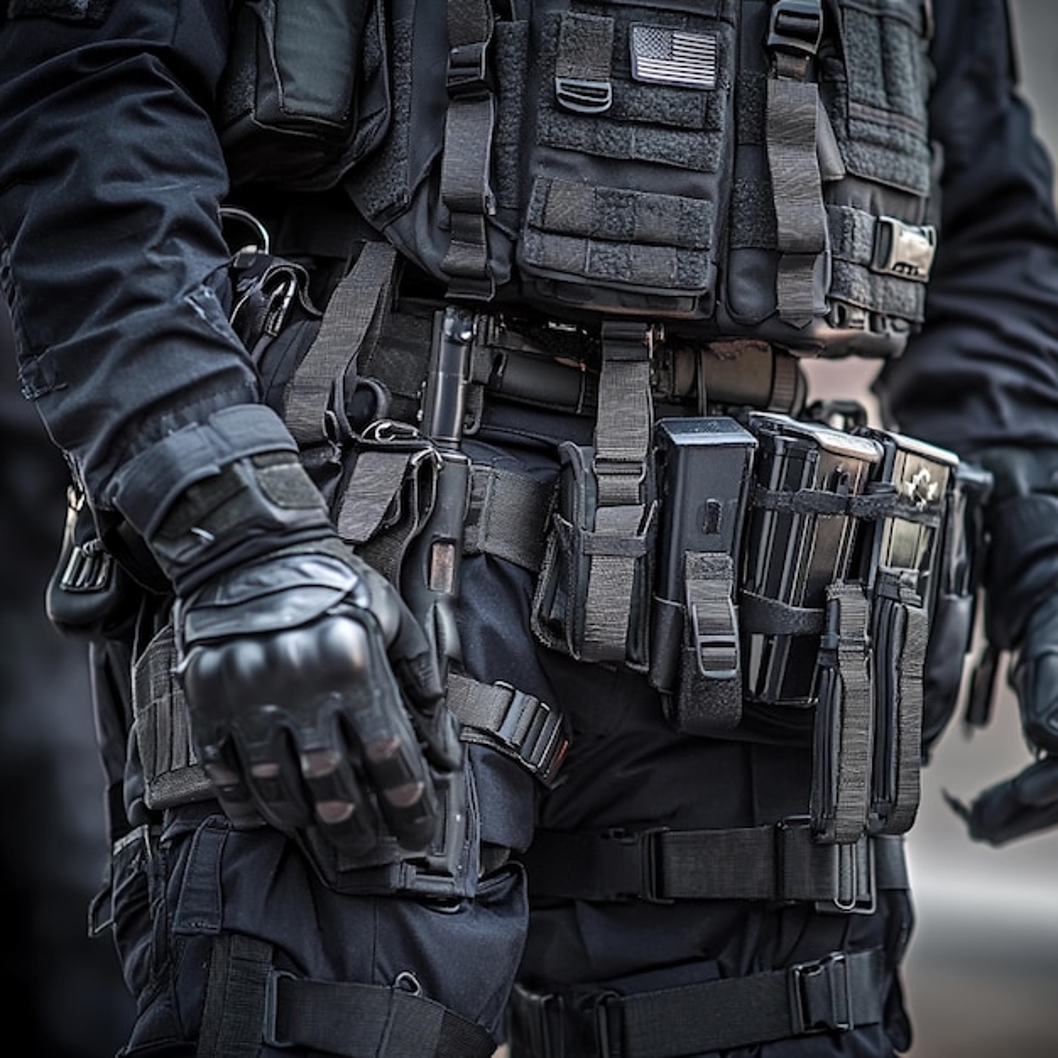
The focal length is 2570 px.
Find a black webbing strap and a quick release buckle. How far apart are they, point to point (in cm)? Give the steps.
Black webbing strap: pixel (715, 866), depth ≈ 146.1 cm
Quick release buckle: pixel (820, 996), depth ≈ 146.8 cm
Offset in the image plane ≈ 9.7 cm
Depth offset = 146.8 − 146.1 = 0.7 cm
Straight-line distance = √(offset in the image plane² + depth offset²) = √(9.7² + 0.7²) = 9.7 cm
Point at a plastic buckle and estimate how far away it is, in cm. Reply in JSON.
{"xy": [534, 734], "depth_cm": 133.9}
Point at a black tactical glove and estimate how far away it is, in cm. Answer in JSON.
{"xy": [301, 666], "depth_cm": 116.3}
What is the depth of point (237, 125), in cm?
134.0
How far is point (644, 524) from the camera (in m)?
1.35
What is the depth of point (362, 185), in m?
1.37
